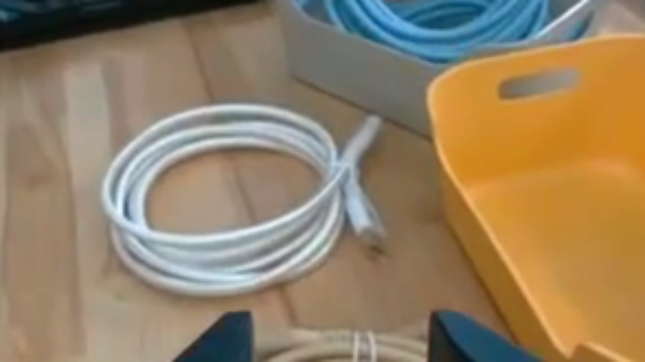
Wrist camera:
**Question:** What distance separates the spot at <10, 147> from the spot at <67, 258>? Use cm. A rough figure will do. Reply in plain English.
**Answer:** The spot at <10, 147> and the spot at <67, 258> are 13 centimetres apart.

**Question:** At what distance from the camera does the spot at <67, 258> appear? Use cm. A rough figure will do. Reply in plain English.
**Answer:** Seen from the camera, the spot at <67, 258> lies at a depth of 40 centimetres.

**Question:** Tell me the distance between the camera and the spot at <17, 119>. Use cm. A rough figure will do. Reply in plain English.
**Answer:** Relative to the camera, the spot at <17, 119> sits at a depth of 51 centimetres.

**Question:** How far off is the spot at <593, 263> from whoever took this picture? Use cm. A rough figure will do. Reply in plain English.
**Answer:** The distance from the camera to the spot at <593, 263> is 38 centimetres.

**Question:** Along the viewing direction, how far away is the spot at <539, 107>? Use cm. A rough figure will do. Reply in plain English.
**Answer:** Measured from the camera, the spot at <539, 107> is 41 centimetres away.

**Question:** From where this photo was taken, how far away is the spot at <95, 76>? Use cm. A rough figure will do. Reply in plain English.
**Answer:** The depth of the spot at <95, 76> is 55 centimetres.

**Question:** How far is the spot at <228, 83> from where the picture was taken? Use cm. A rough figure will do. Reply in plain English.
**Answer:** The z-distance from the camera to the spot at <228, 83> is 53 centimetres.

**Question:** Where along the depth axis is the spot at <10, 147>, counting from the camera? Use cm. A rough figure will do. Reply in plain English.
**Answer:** As far as I can tell, the spot at <10, 147> is 49 centimetres from the camera.

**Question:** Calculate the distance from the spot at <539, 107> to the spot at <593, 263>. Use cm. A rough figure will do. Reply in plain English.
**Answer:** In the real scene, the spot at <539, 107> and the spot at <593, 263> are separated by 9 centimetres, point to point.

